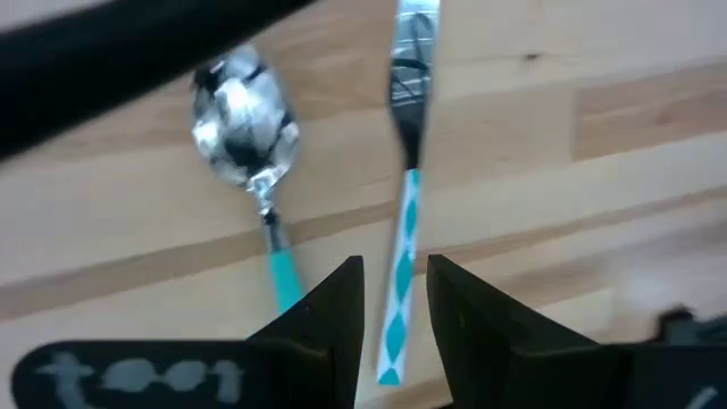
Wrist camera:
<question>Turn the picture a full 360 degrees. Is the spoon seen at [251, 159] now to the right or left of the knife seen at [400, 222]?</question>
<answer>left</answer>
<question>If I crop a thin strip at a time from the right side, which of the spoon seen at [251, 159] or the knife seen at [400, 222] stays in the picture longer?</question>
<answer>the spoon</answer>
